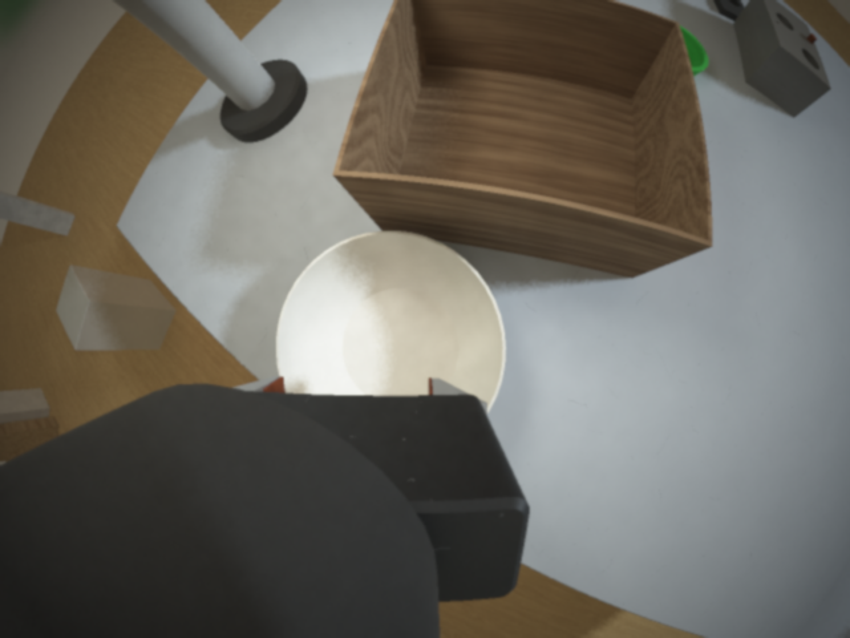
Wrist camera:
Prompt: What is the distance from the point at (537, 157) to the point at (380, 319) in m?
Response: 0.167m.

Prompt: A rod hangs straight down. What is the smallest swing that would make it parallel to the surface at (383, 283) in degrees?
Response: 49°.

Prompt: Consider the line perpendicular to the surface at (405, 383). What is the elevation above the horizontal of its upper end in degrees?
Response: 90°.

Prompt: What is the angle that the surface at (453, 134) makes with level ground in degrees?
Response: 0°.

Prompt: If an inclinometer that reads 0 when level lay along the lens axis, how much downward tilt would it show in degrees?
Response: 82°.

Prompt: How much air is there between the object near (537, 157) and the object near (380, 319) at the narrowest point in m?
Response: 0.010m.

